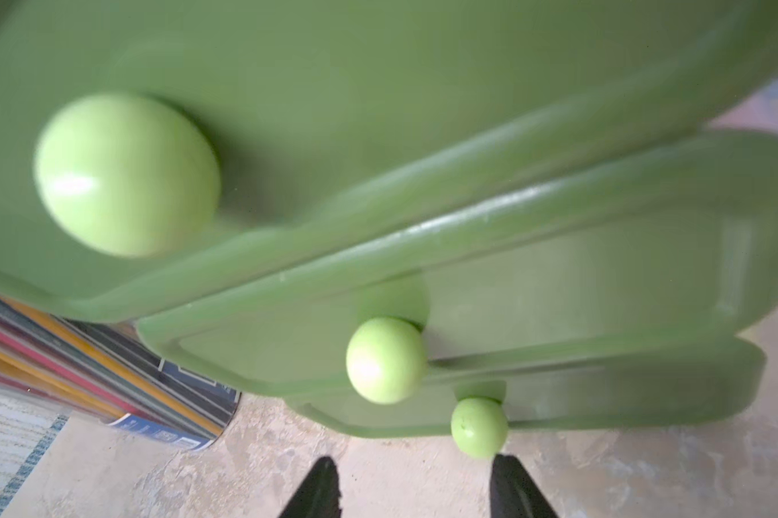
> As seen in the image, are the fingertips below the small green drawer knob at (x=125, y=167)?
yes
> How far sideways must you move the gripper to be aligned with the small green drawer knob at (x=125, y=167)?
0.039 metres to the left
